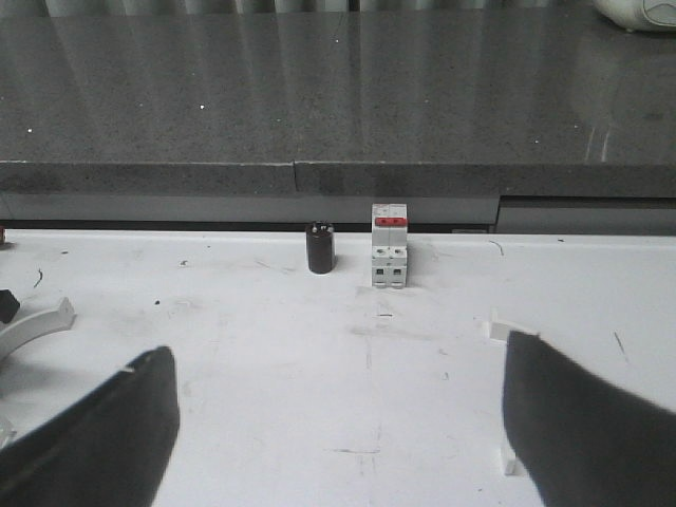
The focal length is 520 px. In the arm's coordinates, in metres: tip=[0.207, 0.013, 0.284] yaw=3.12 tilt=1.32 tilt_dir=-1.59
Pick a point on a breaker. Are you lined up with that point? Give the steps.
Breaker: pixel (389, 245)
Where the gripper would land if it went straight down: below the picture
Error right in the picture ≈ 0.039 m
Error up in the picture ≈ 0.356 m
Picture right, in the arm's axes = (cos(yaw), sin(yaw)) = (cos(3.12), sin(3.12)) = (-1.000, 0.022)
Picture up, in the arm's axes = (-sin(yaw), cos(yaw)) = (-0.022, -1.000)
Move = error right × picture right + error up × picture up = 0.039 × (-1.000, 0.022) + 0.356 × (-0.022, -1.000) = (-0.047, -0.355) m
Target = tip + move = (0.207, 0.013) + (-0.047, -0.355) = (0.160, -0.342) m
Distance to move = √((-0.047)² + (-0.355)²) = 0.358 m
Lined up (within 0.02 m)? 0.358 ≥ 0.02, so no
